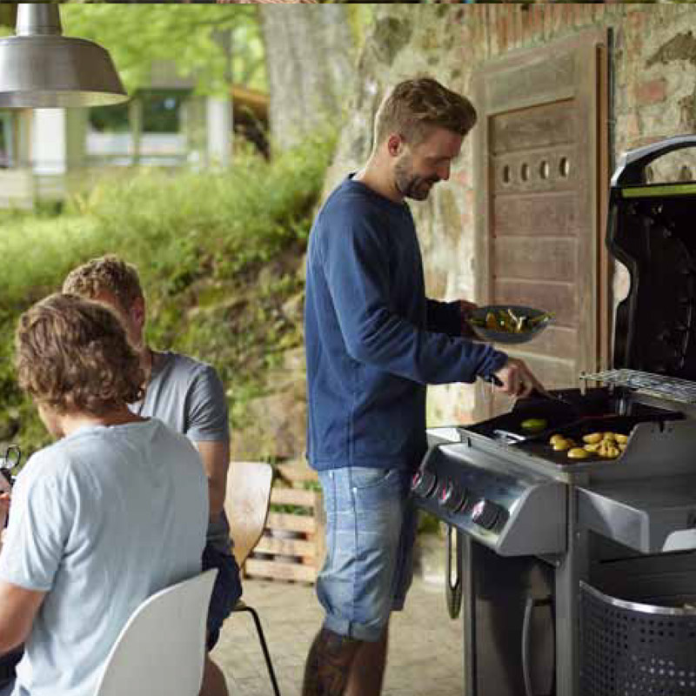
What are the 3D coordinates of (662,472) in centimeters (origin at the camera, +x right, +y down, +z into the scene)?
(69, 27, 275)

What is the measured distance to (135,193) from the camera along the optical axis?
8484 mm

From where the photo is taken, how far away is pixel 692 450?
2.77m

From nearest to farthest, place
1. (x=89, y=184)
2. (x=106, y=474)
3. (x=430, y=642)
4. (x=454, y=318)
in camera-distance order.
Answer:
1. (x=106, y=474)
2. (x=454, y=318)
3. (x=430, y=642)
4. (x=89, y=184)

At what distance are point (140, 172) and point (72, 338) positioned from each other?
22.5 ft

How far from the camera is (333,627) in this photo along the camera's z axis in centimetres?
329

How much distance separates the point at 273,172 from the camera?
8.26 meters

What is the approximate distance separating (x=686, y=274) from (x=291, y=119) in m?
6.75

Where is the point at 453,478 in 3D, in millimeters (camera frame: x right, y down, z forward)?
(256, 317, 3039)

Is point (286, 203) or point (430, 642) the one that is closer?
point (430, 642)

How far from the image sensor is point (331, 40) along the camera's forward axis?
948 cm

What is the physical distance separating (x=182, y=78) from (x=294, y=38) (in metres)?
10.7

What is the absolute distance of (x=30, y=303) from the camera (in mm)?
8133

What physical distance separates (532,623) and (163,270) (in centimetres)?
547

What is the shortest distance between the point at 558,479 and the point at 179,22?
1069cm

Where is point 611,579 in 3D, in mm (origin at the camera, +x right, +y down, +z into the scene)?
(596, 525, 2844)

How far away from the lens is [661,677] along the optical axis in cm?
264

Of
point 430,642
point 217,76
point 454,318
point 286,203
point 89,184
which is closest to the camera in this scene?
point 454,318

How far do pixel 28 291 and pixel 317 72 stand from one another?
9.57ft

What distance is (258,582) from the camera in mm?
5695

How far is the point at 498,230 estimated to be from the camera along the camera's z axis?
17.5ft

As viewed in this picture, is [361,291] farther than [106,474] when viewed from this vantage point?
Yes

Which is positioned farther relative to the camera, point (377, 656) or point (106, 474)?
point (377, 656)
